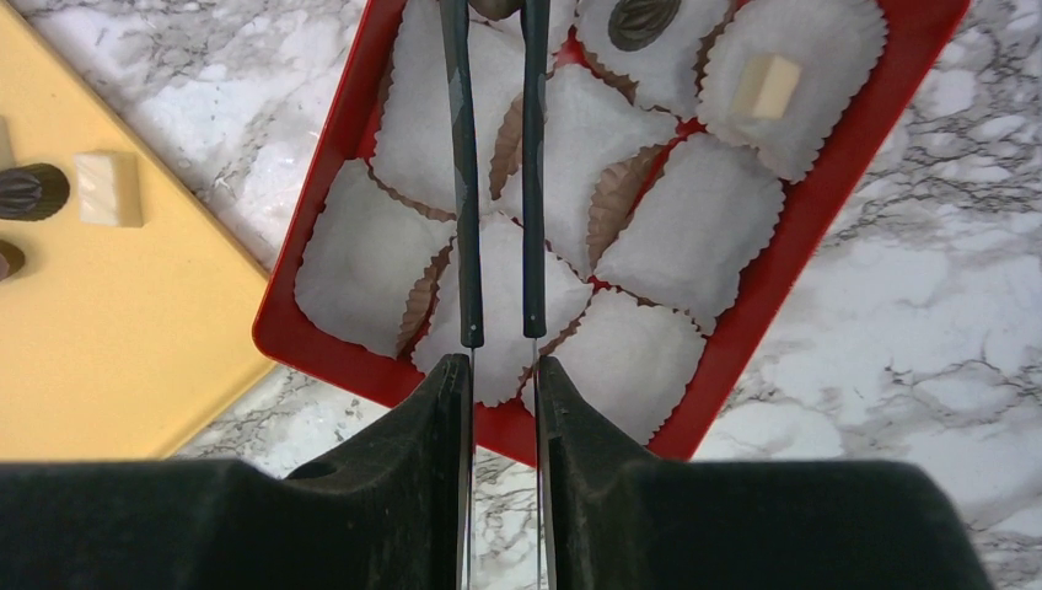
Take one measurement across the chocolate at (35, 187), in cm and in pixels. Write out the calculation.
Real span ≈ 2.7 cm
Endpoints: (35, 165), (35, 220)
Span in the image = 220 − 165 = 55 px
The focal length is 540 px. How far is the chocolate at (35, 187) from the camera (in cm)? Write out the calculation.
Distance = focal length × real span ÷ span in the image = 540 × 2.7 ÷ 55 = 26.5 cm
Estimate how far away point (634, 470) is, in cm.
3.4
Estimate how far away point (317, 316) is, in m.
0.271
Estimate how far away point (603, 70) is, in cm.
23.4
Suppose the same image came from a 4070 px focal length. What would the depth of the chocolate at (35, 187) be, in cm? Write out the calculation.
Distance = focal length × real span ÷ span in the image = 4070 × 2.7 ÷ 55 = 199.8 cm
